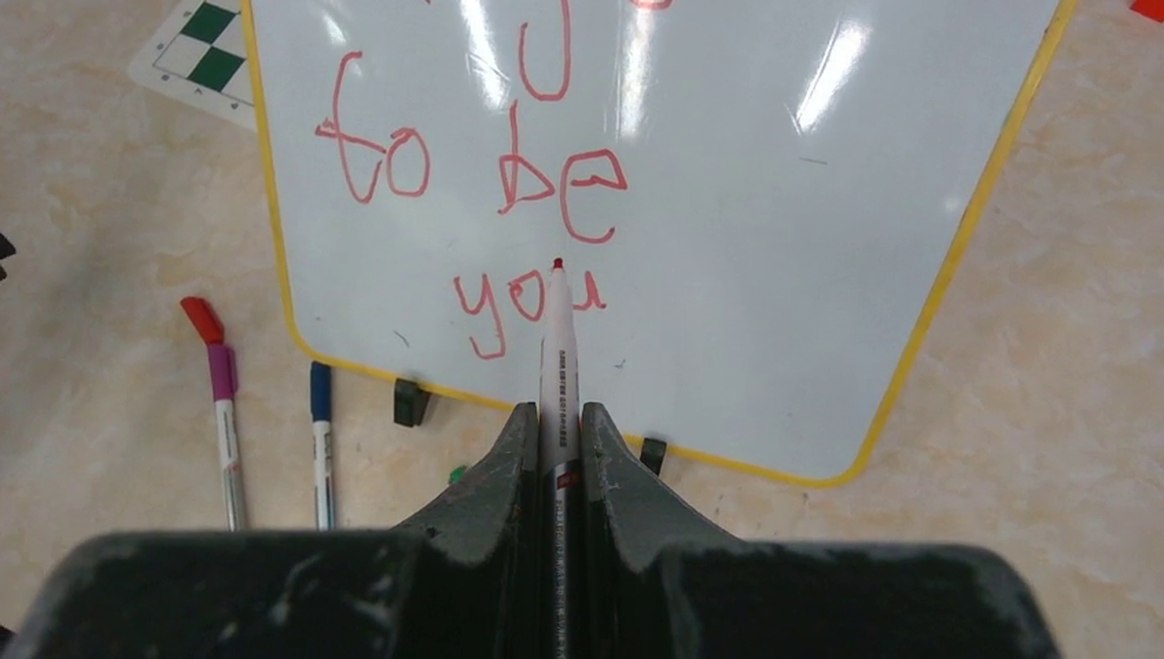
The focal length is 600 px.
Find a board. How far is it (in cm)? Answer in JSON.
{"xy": [741, 151], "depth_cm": 25.7}
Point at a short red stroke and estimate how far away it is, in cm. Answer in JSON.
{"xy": [563, 85], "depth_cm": 26.4}
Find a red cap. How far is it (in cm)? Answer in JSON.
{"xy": [199, 312], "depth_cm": 41.0}
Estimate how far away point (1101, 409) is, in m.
0.350
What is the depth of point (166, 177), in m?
0.459
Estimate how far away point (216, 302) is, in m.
0.421
